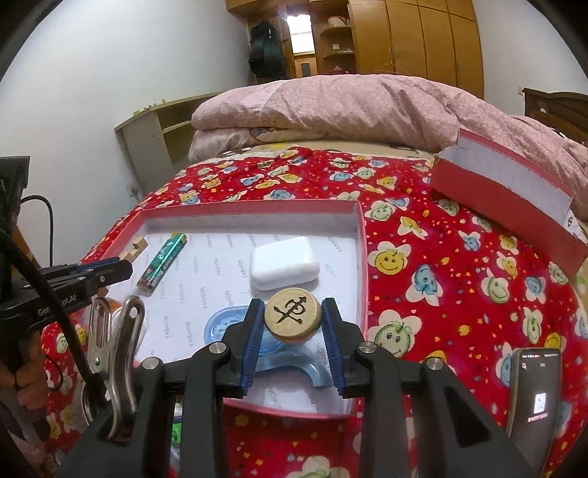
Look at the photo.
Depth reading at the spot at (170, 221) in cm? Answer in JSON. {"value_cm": 25.7}
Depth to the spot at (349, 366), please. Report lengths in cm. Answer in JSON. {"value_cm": 7.2}
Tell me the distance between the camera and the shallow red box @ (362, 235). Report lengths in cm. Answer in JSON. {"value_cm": 17.5}
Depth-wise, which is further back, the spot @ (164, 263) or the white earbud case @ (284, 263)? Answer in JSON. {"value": "spot @ (164, 263)"}
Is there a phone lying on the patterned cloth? Yes, a dark phone is lying on the cloth at the right.
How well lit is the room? Brightly and fairly evenly lit
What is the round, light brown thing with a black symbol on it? It is a small round wooden-looking disc marked with a black crossed-arrow symbol.
